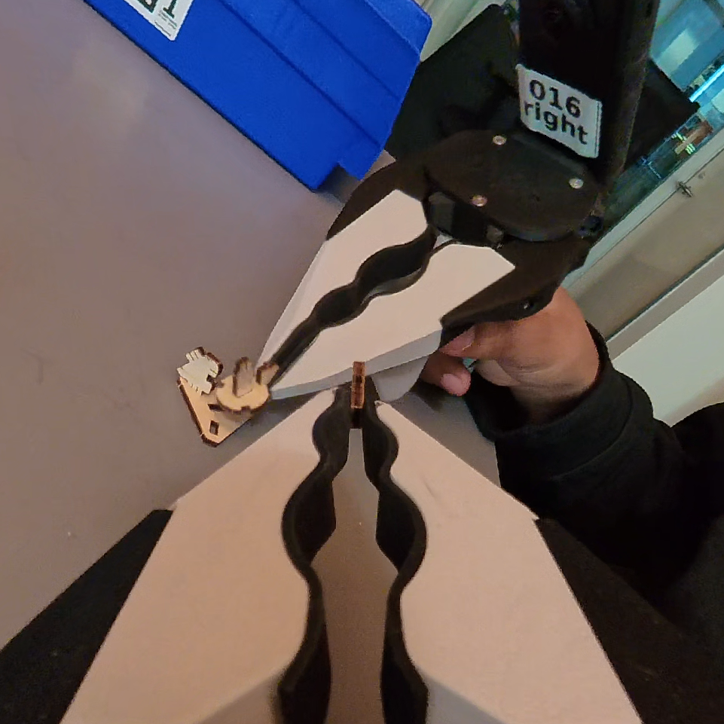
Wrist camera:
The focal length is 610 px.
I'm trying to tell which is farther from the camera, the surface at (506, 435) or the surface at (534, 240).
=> the surface at (506, 435)
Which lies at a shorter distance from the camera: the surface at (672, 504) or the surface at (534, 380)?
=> the surface at (534, 380)
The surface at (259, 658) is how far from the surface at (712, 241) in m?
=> 3.591 meters
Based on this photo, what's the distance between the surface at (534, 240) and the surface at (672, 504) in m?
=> 0.225 meters
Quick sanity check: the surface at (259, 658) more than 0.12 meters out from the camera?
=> no
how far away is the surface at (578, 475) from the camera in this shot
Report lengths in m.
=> 0.352 meters
